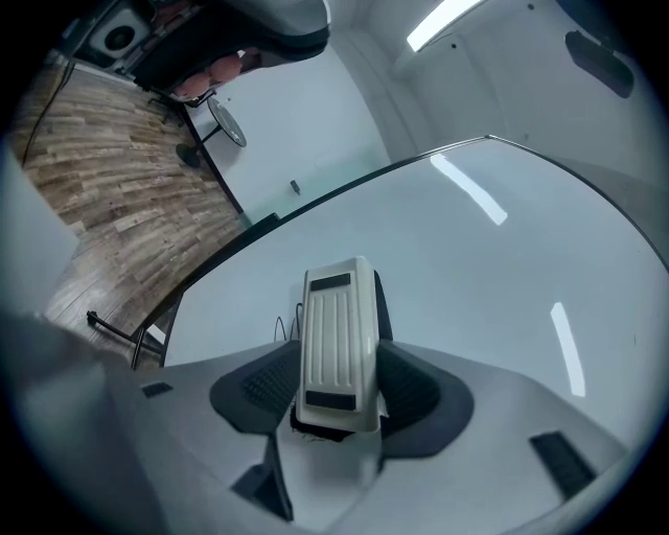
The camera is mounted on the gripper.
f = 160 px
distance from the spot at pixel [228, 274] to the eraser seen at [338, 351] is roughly 25 cm
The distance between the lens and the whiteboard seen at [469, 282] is 10 cm.
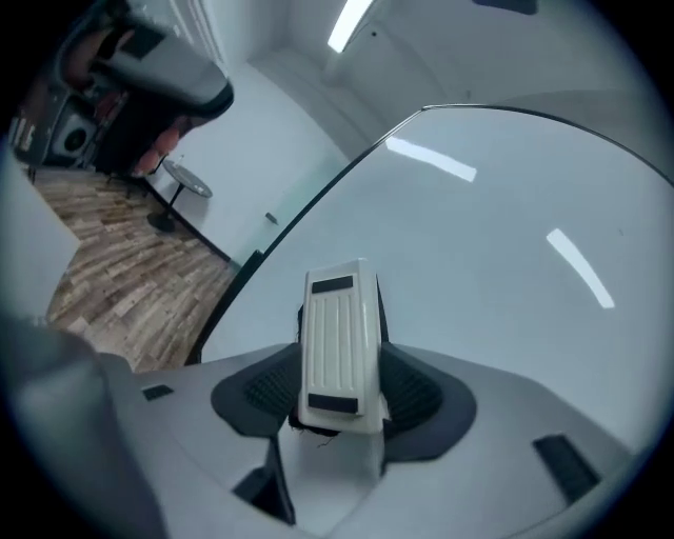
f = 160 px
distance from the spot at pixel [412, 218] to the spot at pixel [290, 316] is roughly 18 cm
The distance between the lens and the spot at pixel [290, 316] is 19 cm.
